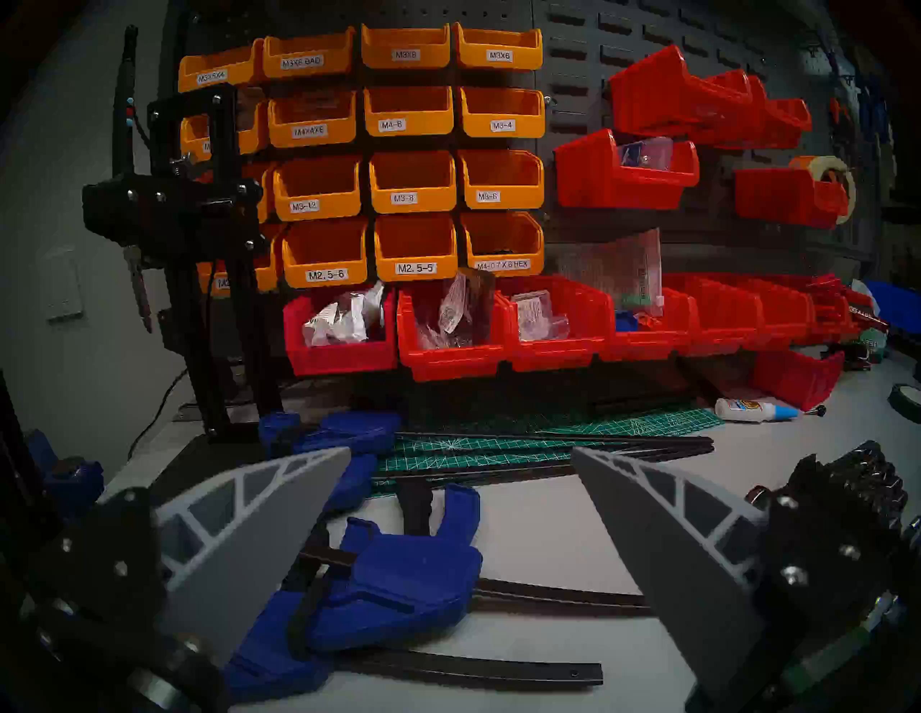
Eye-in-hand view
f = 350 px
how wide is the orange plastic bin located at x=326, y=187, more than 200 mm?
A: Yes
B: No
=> B
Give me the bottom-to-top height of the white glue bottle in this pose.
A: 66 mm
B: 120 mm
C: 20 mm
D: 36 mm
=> C
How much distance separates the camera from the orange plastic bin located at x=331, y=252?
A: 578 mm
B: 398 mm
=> B
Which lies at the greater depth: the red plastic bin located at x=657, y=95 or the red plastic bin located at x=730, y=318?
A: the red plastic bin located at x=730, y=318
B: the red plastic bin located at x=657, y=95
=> A
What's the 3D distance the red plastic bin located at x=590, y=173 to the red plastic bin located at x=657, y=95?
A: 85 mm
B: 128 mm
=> B
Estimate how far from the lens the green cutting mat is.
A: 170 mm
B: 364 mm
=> B
